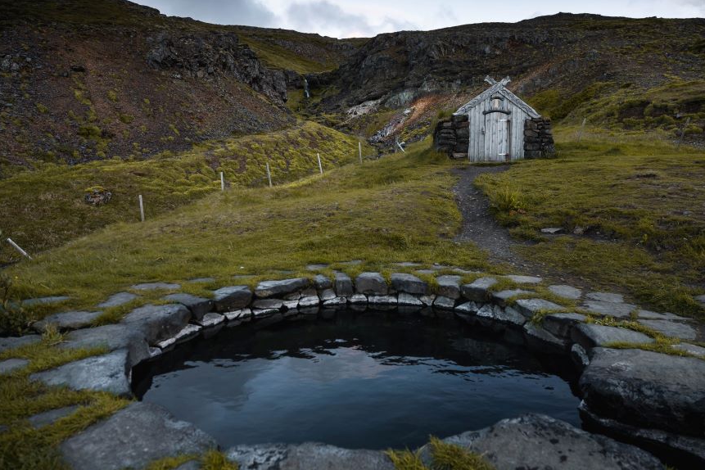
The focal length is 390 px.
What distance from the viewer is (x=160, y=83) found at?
42273mm

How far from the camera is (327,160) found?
1648 inches

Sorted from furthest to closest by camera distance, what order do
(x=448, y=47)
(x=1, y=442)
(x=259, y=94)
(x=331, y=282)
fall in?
1. (x=448, y=47)
2. (x=259, y=94)
3. (x=331, y=282)
4. (x=1, y=442)

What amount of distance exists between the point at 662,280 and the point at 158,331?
9.76 m

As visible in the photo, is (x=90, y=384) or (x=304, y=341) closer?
(x=90, y=384)

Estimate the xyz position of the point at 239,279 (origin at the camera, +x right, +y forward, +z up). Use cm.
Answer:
(-258, 910, -102)

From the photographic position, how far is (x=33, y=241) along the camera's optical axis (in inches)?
704

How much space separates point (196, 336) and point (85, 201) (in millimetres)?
18872

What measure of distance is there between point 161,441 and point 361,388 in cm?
300

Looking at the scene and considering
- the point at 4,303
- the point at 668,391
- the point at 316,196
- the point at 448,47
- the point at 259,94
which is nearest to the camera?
the point at 668,391

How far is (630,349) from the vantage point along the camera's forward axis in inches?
204

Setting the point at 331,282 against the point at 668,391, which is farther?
the point at 331,282

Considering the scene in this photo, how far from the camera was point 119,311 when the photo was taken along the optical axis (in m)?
7.04

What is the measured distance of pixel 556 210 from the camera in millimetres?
12967

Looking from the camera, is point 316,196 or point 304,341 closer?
point 304,341

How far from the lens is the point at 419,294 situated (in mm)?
8890

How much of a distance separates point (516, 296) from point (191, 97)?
44.4 meters

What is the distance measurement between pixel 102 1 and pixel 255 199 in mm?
67161

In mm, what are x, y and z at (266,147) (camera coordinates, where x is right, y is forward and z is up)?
(-8228, 37725, 8406)

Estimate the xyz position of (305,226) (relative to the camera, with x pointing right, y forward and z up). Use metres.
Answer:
(-1.61, 13.69, 0.31)

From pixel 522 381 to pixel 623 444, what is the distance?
237 cm

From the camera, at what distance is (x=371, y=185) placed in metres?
21.9

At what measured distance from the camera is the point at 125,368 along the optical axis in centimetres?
539
